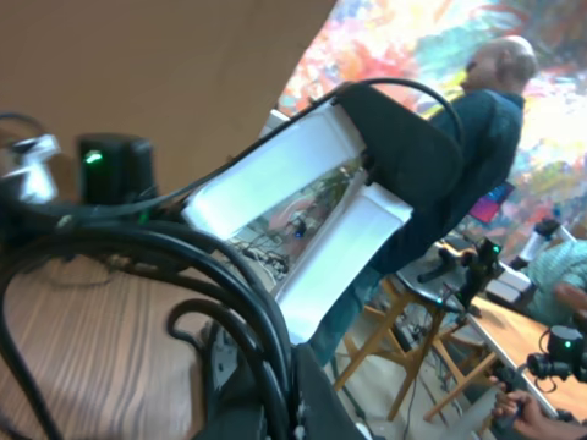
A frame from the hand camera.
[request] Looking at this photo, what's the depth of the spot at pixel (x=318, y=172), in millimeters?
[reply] Roughly 366mm.
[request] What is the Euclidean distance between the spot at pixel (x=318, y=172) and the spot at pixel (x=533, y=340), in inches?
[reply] Just about 60.9in.
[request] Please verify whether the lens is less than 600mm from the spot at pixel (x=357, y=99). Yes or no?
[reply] yes
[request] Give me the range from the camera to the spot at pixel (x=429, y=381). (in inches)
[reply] Roughly 99.7in from the viewpoint.
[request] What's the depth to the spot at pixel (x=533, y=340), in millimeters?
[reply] The spot at pixel (x=533, y=340) sits about 1520mm away.
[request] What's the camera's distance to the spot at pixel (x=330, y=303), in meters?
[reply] Looks like 0.407m.
